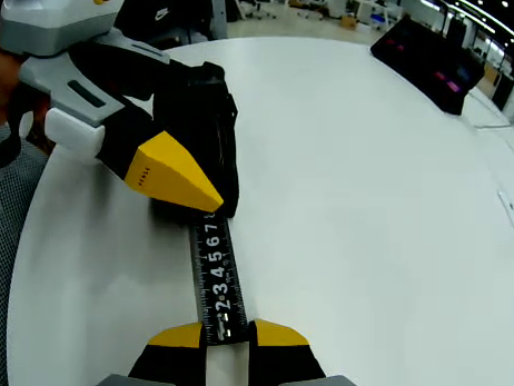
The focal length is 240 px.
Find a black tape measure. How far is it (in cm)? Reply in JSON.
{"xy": [219, 297], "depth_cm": 11.3}
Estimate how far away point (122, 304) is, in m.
0.141
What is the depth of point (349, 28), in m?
2.456
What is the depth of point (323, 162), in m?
0.193
